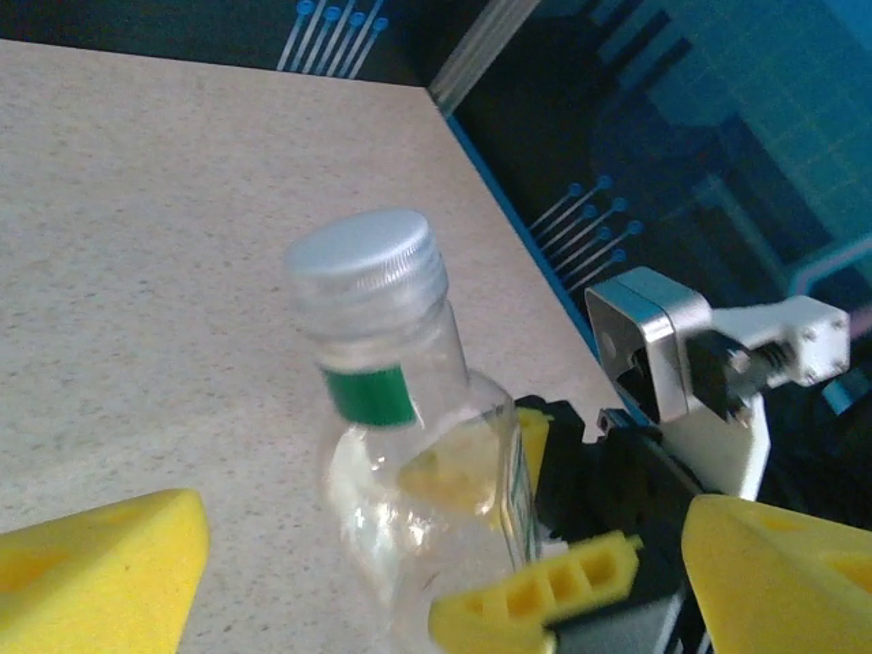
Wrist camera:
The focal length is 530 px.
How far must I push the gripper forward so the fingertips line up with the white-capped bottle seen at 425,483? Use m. 0.047 meters or so.
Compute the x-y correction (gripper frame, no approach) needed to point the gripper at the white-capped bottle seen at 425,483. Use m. Go 0.005 meters left and 0.036 meters down.
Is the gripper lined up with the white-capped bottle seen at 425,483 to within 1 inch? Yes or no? no
